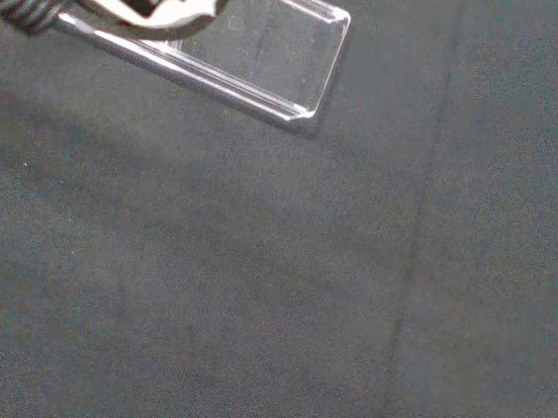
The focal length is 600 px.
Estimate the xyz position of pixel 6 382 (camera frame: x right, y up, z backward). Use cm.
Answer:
(-10.0, -6.4, -22.5)

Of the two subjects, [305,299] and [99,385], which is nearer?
[99,385]

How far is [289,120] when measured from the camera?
332 mm

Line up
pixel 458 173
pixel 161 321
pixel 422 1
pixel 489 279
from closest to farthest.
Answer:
1. pixel 161 321
2. pixel 489 279
3. pixel 458 173
4. pixel 422 1

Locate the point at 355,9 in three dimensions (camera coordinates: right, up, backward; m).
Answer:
(0.050, 0.132, -0.399)

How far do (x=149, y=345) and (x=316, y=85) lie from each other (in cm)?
18.1

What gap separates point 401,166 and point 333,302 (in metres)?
0.099

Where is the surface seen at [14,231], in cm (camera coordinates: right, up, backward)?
(-11.0, -0.9, -25.5)

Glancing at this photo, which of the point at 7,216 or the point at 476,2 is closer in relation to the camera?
the point at 7,216

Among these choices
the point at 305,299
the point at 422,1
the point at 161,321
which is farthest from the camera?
the point at 422,1

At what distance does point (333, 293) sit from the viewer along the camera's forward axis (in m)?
0.284

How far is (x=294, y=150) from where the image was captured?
32.2 centimetres

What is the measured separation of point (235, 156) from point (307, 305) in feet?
0.281

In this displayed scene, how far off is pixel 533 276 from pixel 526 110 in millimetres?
127

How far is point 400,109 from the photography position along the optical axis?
36.3cm

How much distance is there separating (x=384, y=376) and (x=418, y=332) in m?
0.031

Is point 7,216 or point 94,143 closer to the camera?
point 7,216

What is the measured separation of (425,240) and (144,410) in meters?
0.165

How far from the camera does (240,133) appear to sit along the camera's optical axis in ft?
1.041

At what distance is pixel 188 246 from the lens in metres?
0.275

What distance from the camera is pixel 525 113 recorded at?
397 mm

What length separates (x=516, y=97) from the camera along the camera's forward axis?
0.403m

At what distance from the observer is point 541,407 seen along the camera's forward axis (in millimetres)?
286
